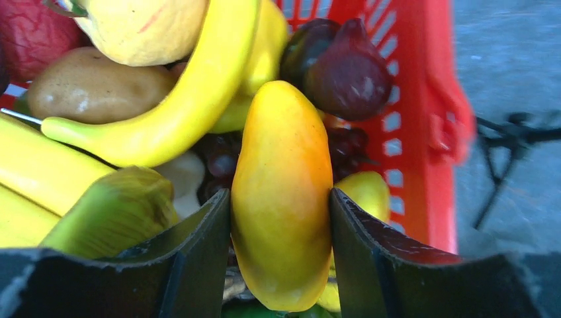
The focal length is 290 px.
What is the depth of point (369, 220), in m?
0.10
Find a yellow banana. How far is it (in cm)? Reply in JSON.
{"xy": [49, 172], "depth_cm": 14.6}
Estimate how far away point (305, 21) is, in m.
0.25
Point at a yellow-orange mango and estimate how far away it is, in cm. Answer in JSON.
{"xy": [283, 178], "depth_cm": 12.9}
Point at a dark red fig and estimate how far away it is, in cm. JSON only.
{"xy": [347, 79], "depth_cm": 15.9}
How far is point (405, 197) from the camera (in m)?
0.15
